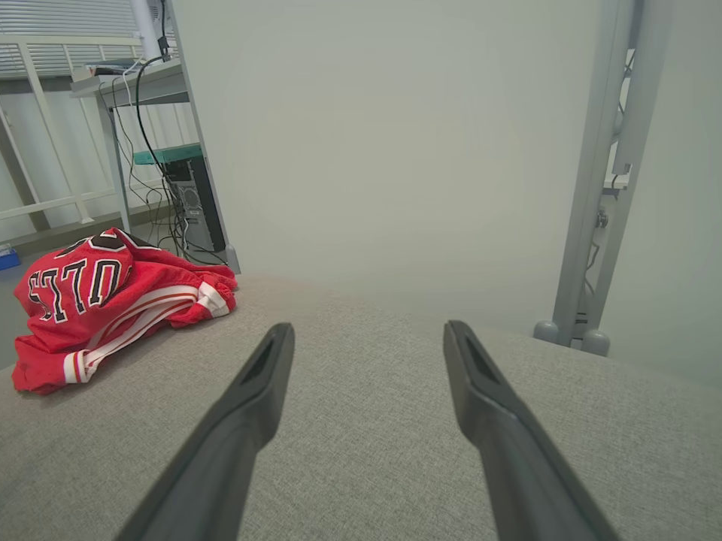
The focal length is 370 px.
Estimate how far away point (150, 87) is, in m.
1.105
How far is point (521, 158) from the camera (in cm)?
55.5
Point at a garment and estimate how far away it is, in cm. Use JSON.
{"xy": [100, 301], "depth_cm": 35.5}
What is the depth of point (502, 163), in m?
0.575
